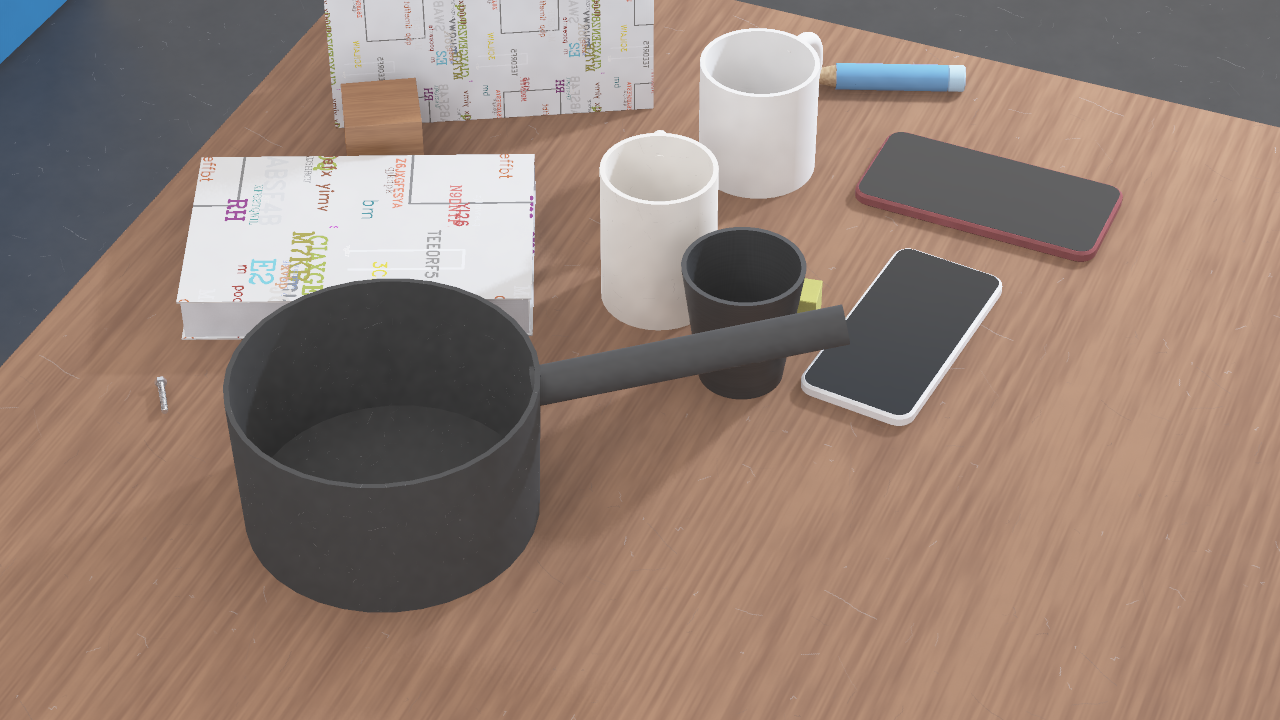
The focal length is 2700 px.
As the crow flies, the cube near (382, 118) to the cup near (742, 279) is 1 foot.
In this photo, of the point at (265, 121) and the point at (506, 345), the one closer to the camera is the point at (506, 345).
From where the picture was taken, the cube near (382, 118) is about 6 feet away.
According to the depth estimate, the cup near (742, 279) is 5 feet from the camera.
